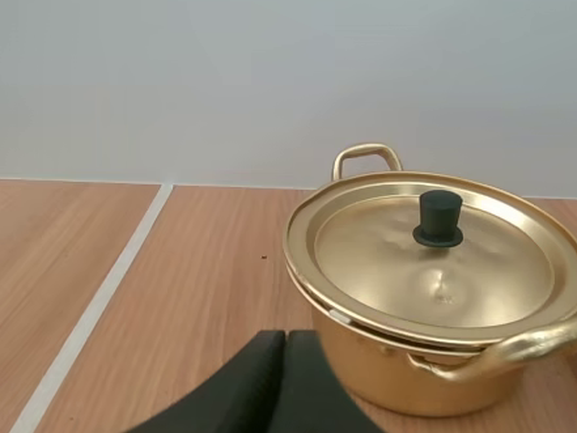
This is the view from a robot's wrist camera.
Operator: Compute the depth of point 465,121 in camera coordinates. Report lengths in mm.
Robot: 450 millimetres.
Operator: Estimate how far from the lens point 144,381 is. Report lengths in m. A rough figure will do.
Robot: 0.30 metres.
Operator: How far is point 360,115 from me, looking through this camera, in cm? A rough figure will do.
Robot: 46 centimetres.
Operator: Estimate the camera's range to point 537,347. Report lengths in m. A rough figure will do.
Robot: 0.19 metres.
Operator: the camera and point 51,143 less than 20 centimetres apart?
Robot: No.
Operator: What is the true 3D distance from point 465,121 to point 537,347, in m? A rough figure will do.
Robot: 0.30 metres.
